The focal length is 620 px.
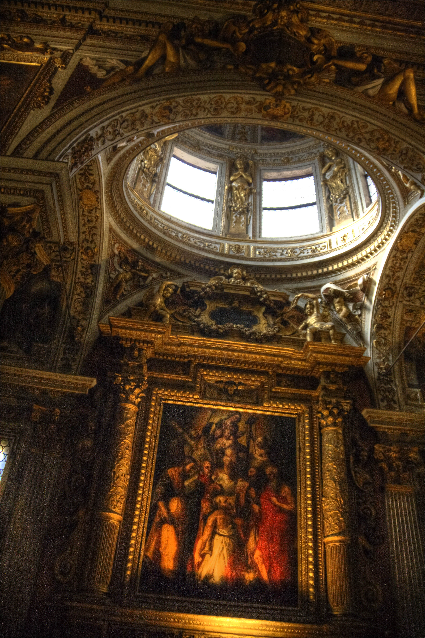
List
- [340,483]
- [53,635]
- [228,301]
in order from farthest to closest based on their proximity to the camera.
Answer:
[228,301] > [340,483] > [53,635]

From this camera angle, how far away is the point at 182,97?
9812mm

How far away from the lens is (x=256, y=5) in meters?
9.36

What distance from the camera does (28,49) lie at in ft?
30.6

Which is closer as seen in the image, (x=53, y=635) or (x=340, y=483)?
(x=53, y=635)

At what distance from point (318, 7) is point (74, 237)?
563cm

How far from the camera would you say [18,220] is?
8.88m

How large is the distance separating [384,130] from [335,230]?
4.22 m

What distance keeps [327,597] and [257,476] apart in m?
2.33

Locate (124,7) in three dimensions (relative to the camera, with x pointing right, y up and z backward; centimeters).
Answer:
(-135, 477, -950)

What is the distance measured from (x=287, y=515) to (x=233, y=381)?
9.11ft

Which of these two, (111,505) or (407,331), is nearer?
(111,505)

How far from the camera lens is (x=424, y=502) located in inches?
439

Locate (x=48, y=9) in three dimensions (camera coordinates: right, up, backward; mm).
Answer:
(-2492, 4711, -9430)

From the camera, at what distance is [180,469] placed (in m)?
11.2

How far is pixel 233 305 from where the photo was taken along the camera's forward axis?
13.2m

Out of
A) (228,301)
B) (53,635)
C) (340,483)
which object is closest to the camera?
(53,635)

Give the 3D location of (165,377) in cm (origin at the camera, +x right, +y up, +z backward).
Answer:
(-93, -116, -1222)

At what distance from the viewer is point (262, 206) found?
609 inches

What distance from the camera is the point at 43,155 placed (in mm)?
8945

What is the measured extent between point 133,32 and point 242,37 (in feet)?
5.52

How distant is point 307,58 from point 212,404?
6.38 m
